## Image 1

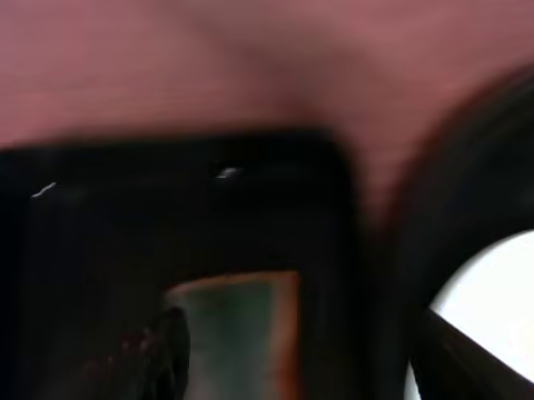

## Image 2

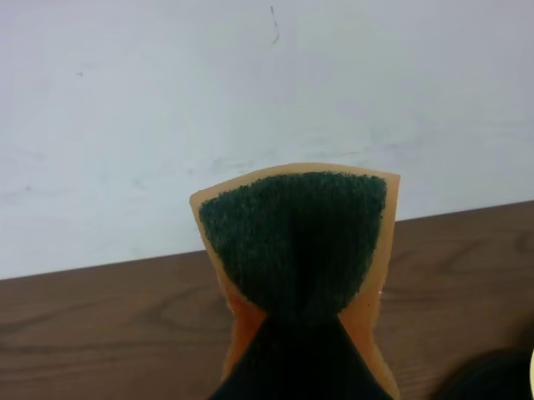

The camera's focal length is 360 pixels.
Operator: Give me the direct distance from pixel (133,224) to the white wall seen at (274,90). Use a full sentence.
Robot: A straight line from pixel (133,224) to the white wall seen at (274,90) would be 259 millimeters long.
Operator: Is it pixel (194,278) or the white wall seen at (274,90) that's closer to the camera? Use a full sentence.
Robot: Of the two, pixel (194,278) and the white wall seen at (274,90), the one nearest the camera is the white wall seen at (274,90).
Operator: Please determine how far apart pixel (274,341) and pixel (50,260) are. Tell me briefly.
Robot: The estimated distance from pixel (50,260) to pixel (274,341) is 540 millimeters.
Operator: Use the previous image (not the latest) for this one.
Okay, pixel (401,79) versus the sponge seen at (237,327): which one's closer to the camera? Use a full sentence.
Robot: Between pixel (401,79) and the sponge seen at (237,327), the one that comes first in depth is the sponge seen at (237,327).
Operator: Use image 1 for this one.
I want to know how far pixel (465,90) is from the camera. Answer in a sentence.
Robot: The distance between the camera and pixel (465,90) comes out to 219 millimeters.
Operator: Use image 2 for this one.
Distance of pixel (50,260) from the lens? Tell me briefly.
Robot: The distance between the lens and pixel (50,260) is 522 millimeters.
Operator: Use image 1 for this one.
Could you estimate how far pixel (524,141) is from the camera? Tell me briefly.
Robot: From the lens, pixel (524,141) is about 202 millimeters away.
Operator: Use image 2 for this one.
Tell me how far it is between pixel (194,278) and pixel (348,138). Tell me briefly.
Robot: The 3D distance between pixel (194,278) and pixel (348,138) comes to 282 millimeters.
